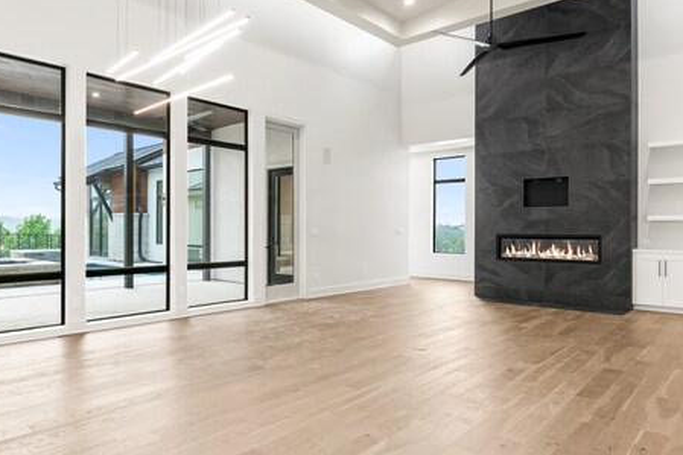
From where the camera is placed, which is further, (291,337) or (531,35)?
(531,35)

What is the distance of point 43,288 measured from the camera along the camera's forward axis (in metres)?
4.89

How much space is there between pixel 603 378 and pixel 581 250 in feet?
12.4

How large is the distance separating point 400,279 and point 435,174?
2.97m

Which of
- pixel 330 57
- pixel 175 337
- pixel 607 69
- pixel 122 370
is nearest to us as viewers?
pixel 122 370

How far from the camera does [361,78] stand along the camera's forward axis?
362 inches

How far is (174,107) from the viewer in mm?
6014

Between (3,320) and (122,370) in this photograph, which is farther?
(3,320)

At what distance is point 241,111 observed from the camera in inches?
276

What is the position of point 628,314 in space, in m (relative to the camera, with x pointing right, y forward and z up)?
(3.80, 6.93, -1.16)

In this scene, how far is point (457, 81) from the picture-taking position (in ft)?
31.4

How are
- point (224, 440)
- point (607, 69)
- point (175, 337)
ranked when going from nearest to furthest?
point (224, 440), point (175, 337), point (607, 69)

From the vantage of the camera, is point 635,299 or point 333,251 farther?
point 333,251

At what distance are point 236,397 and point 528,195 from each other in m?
6.04

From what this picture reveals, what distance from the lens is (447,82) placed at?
31.9 feet

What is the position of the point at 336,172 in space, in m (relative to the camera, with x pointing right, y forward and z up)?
(-0.10, 8.60, 0.96)

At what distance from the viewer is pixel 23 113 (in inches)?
187

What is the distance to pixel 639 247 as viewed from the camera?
7.44 meters

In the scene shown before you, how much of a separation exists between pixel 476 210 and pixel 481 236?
0.43m

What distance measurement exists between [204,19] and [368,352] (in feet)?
15.7

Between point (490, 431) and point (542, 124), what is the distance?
589 cm

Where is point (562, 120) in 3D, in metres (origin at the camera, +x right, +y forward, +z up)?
(3.18, 7.43, 1.55)

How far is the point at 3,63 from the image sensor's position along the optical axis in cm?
460
